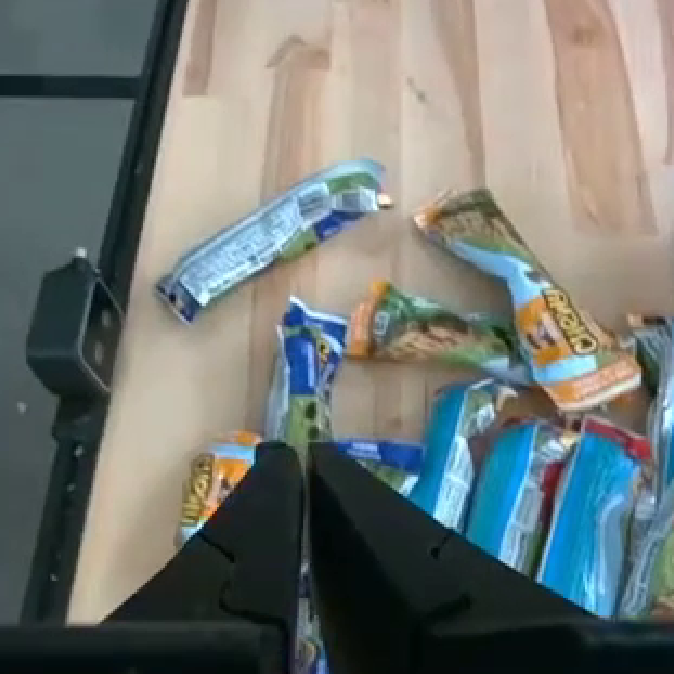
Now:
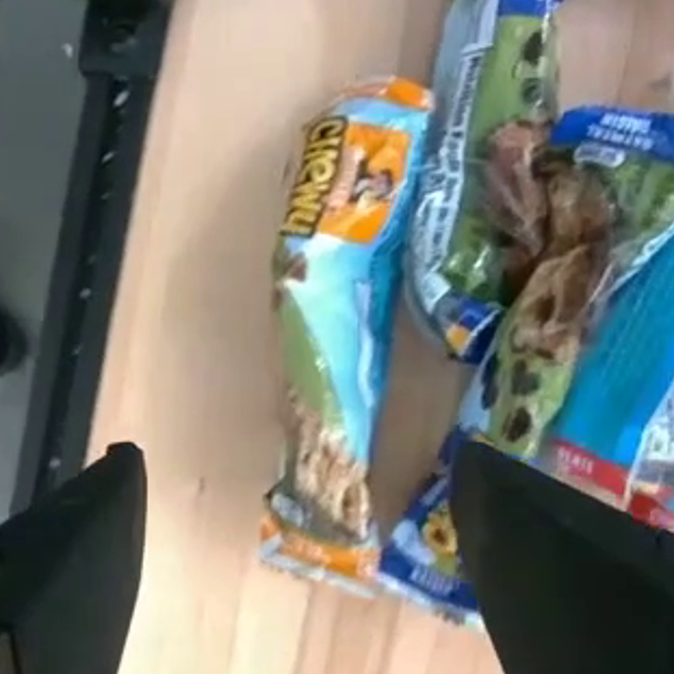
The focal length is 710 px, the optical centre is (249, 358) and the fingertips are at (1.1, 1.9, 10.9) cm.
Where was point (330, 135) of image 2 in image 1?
[204, 465]
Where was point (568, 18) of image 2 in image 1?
[337, 392]
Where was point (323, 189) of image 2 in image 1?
[202, 497]
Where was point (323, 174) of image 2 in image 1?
[202, 488]
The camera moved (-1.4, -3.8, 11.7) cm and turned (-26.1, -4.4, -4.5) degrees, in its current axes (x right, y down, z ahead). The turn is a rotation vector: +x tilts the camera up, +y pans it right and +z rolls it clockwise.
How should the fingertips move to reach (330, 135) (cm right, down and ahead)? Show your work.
In image 1: (204, 465)
Lens distortion: small
Corrected for the turn = (204, 465) rotated by (26.1, 4.4, 4.5) degrees = (264, 132)
Parallax in x = 264 − 330 = -66 px
Pixels from centre = 264 − 249 = 15 px
Depth = (focal length × move right − pixels from centre × move ahead) / parallax = (710 × (-1.4) − 15 × 11.7) / (-66) = (-994 − 175.5) / (-66) = -1169.5 / (-66) = 17.7 cm
Right of the camera = (x − centre x) × depth / focal length = (330 − 249) × 17.7 / 710 = 2.0 cm
Down from the camera = (y − centre y) × depth / focal length = (135 − 358) × 17.7 / 710 = -5.6 cm
From the fingertips = (right, down, depth) − fingertips = (2.0, -5.6, 17.7) − (1.1, 1.9, 10.9) = (0.9, -7.5, 6.8) cm
Between the fingers? no
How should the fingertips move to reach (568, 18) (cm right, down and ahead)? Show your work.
In image 1: (337, 392)
Lens distortion: small
Corrected for the turn = (337, 392) rotated by (26.1, 4.4, 4.5) degrees = (415, 60)
Parallax in x = 415 − 568 = -153 px
Pixels from centre = 415 − 249 = 166 px
Depth = (focal length × move right − pixels from centre × move ahead) / parallax = (710 × (-1.4) − 166 × 11.7) / (-153) = (-994 − 1942.2) / (-153) = -2936.2 / (-153) = 19.2 cm
Right of the camera ≈ 8.8 cm
Down from the camera ≈ -9.3 cm
From the fingertips = (right, down, depth) − fingertips = (8.8, -9.3, 19.2) − (1.1, 1.9, 10.9) = (7.7, -11.2, 8.3) cm
Between the fingers? no
